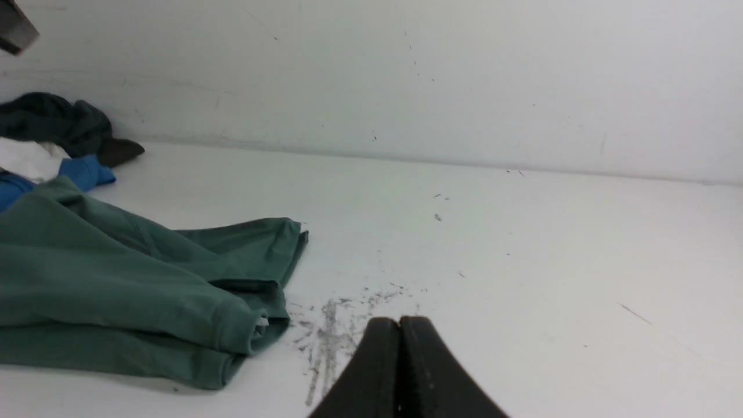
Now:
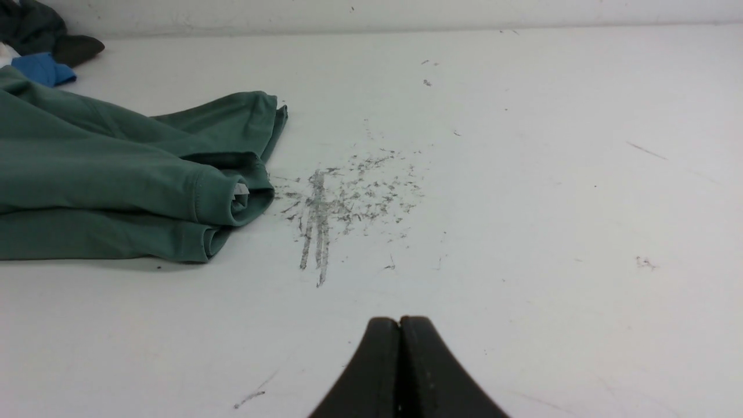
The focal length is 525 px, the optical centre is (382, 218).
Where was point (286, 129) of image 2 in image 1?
[305, 253]
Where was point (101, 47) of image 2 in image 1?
[141, 151]
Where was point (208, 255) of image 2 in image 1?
[222, 383]
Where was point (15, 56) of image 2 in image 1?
[65, 156]
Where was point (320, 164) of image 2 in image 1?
[333, 294]
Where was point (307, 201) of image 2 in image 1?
[319, 332]
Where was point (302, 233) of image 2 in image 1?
[311, 367]
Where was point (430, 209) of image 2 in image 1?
hidden
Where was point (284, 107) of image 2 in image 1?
[306, 231]
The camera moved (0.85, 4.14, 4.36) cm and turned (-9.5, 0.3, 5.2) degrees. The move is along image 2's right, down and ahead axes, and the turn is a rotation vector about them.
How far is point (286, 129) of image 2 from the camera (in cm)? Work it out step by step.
In image 1: (305, 253)
Lens distortion: small
Corrected for the turn = (305, 253) rotated by (9.5, -0.3, -5.2) degrees = (302, 173)
Parallax in y = 173 - 129 = 44 px
Pixels from centre = 173 - 218 = -45 px
Depth = (focal length * move down - pixels from centre * move ahead) / parallax = (525 * 4.14 - (-45) * 4.36) / 44 = (2173.5 - (-196.2)) / 44 = 2369.7 / 44 = 53.9 cm
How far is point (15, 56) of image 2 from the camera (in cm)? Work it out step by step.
In image 1: (65, 156)
Lens distortion: small
Corrected for the turn = (65, 156) rotated by (9.5, -0.3, -5.2) degrees = (43, 96)
Parallax in y = 96 - 56 = 40 px
Pixels from centre = 96 - 218 = -122 px
Depth = (focal length * move down - pixels from centre * move ahead) / parallax = (525 * 4.14 - (-122) * 4.36) / 40 = (2173.5 - (-531.92)) / 40 = 2705.42 / 40 = 67.6 cm
